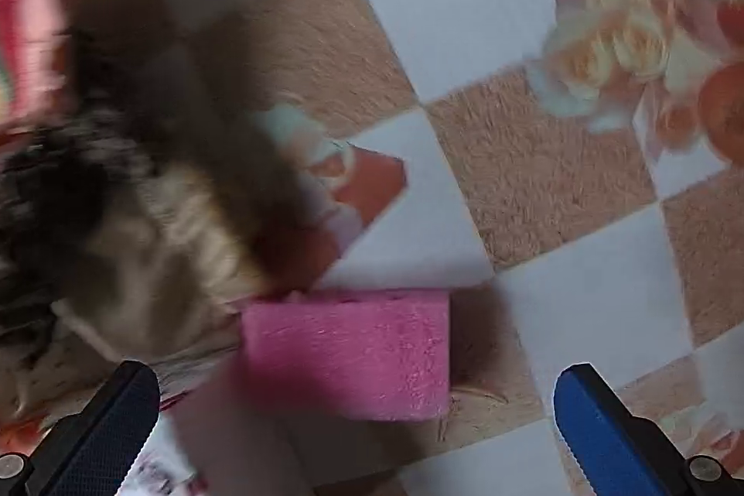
what length is the pink sponge
I need it in m. Number only. 0.07
